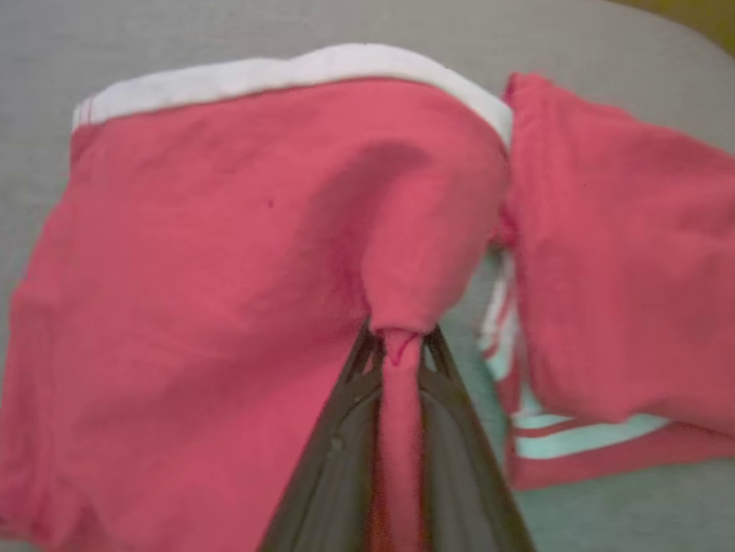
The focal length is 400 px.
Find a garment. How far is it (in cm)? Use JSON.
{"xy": [681, 342], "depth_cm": 16.4}
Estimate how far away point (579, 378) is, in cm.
14.9
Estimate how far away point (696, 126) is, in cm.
28.6
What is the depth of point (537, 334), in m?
0.155
